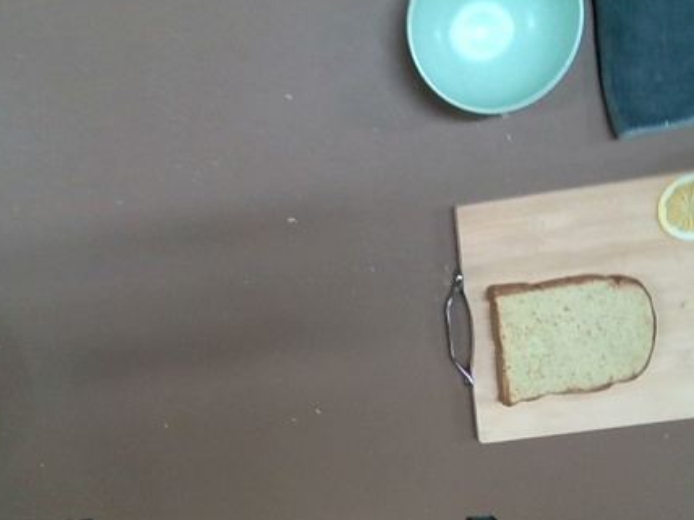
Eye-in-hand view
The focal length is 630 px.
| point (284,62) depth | 54 cm |
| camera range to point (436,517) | 64 cm |
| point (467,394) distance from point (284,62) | 35 cm |
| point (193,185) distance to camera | 57 cm |
